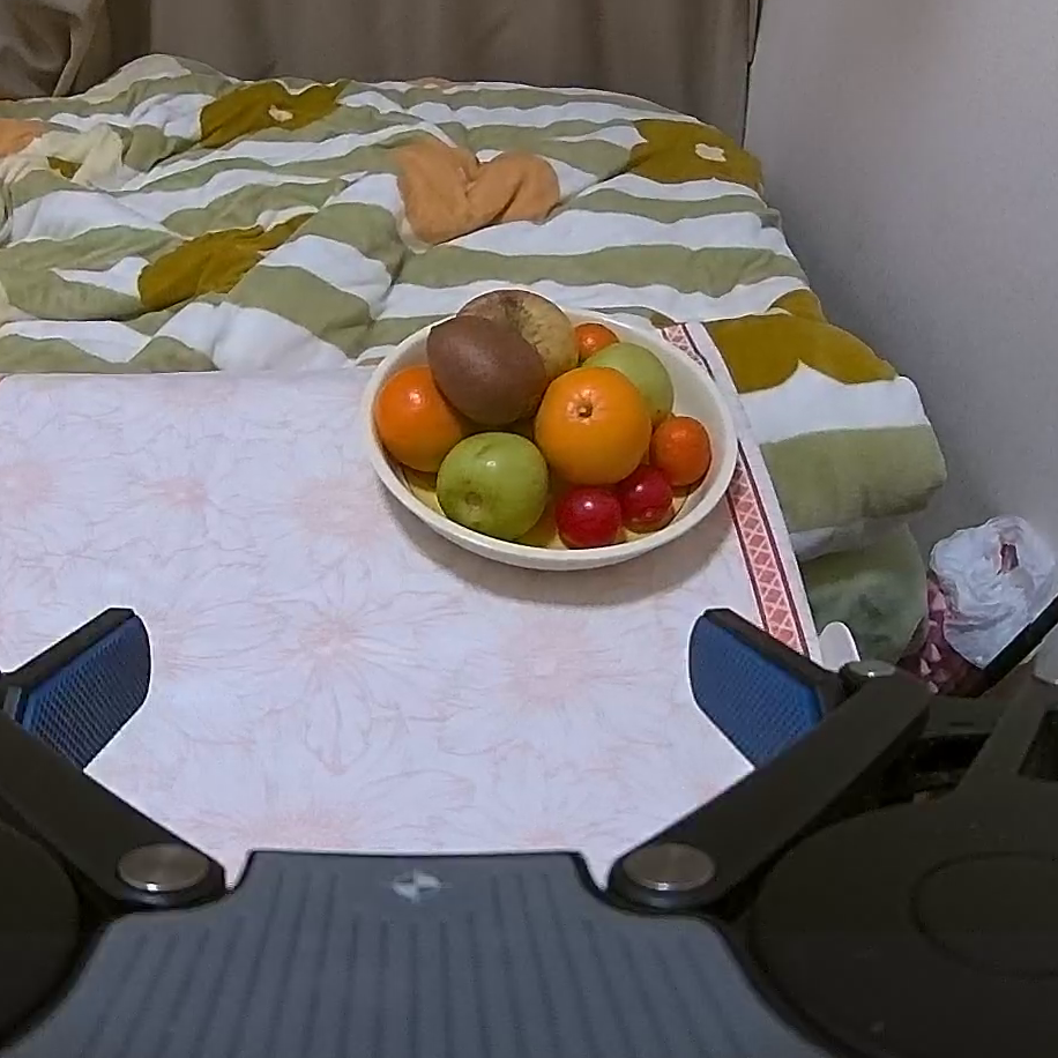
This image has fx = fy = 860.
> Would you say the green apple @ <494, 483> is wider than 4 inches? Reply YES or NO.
NO.
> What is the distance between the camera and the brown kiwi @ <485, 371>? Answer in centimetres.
Roughly 41.1 centimetres.
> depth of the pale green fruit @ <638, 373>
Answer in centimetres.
Around 44.8 centimetres.
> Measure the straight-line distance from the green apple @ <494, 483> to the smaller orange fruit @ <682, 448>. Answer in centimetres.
10.6 centimetres or so.
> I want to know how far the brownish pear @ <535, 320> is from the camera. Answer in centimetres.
46.2 centimetres or so.
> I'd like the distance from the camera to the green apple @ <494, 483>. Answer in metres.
I'd estimate 0.396 metres.
